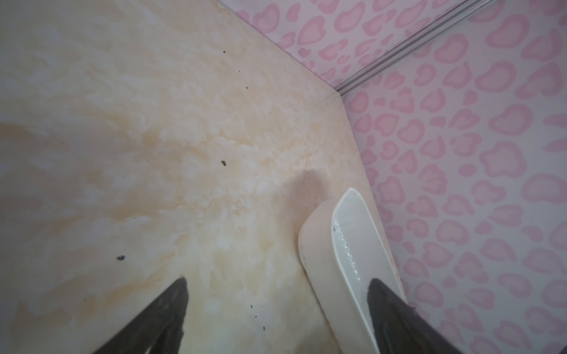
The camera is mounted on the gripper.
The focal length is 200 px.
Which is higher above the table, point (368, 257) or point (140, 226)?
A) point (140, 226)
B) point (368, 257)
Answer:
B) point (368, 257)
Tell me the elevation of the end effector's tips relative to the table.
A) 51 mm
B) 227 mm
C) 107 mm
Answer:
C) 107 mm
